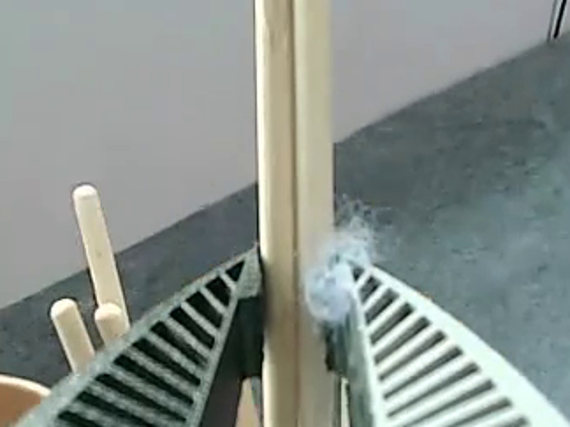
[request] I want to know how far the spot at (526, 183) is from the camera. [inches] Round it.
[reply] 20 inches.
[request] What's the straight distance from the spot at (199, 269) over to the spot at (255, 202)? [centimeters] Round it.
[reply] 6 centimeters.
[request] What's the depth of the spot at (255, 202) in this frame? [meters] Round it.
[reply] 0.50 meters.
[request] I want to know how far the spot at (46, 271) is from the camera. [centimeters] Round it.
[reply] 46 centimeters.
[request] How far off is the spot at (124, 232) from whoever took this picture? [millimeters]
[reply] 473 millimeters.
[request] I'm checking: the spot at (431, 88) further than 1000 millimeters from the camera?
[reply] No.
